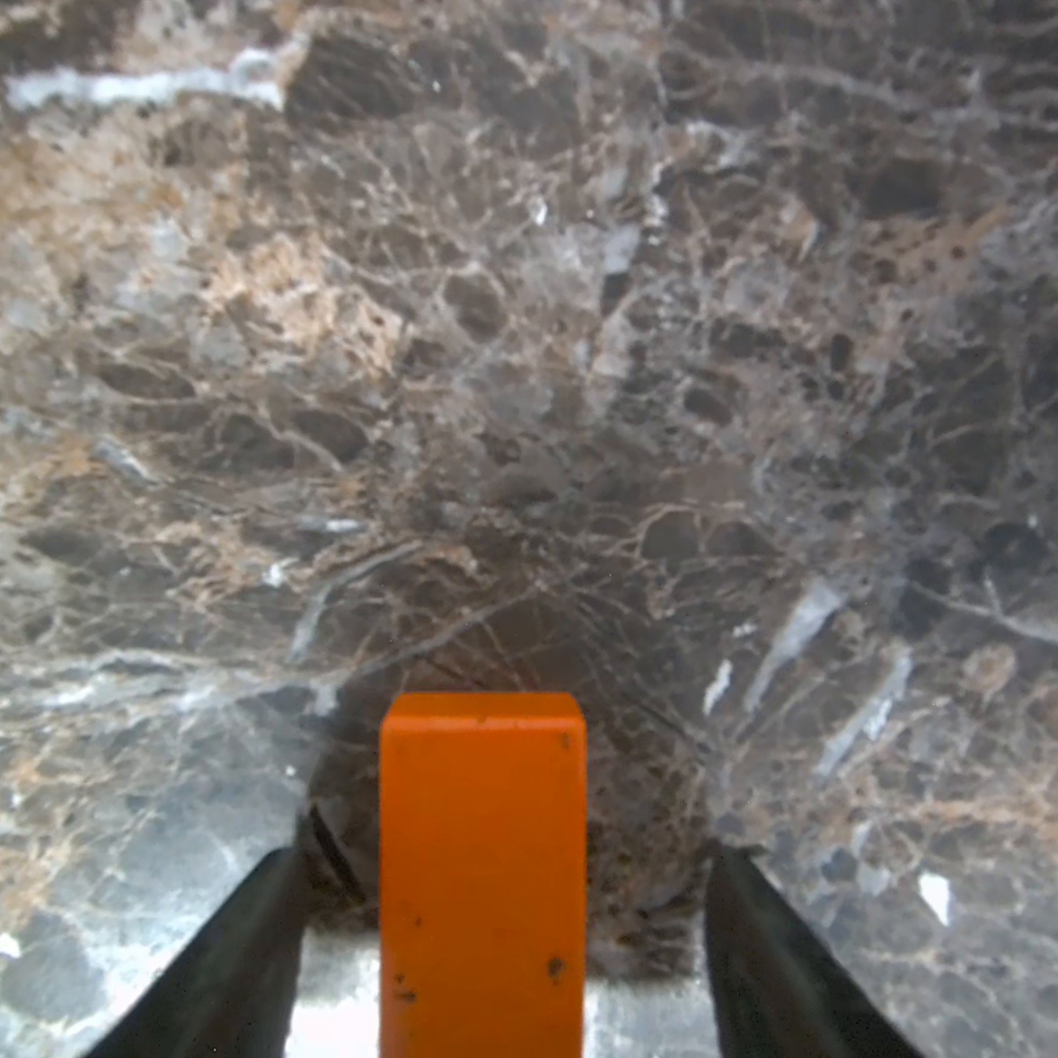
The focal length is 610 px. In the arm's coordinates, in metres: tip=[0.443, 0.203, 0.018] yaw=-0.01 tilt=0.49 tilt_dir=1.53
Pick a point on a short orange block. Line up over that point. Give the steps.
Short orange block: at (480, 868)
Where the gripper would land: (501, 879)
Error right in the picture ≈ -0.003 m
Error up in the picture ≈ 0.008 m
Picture right, in the arm's axes = (cos(yaw), sin(yaw)) = (cos(-0.01), sin(-0.01)) = (1.000, -0.010)
Picture up, in the arm's axes = (-sin(yaw), cos(yaw)) = (0.010, 1.000)
Move = error right · picture right + error up · picture up = -0.003 · (1.000, -0.010) + 0.008 · (0.010, 1.000) = (-0.003, 0.008) m
Goal = tip + move = (0.443, 0.203) + (-0.003, 0.008) = (0.440, 0.211) m
Length of the move = √((-0.003)² + 0.008²) = 0.009 m
Lined up before moving (within 0.02 m)? 0.009 < 0.02, so yes
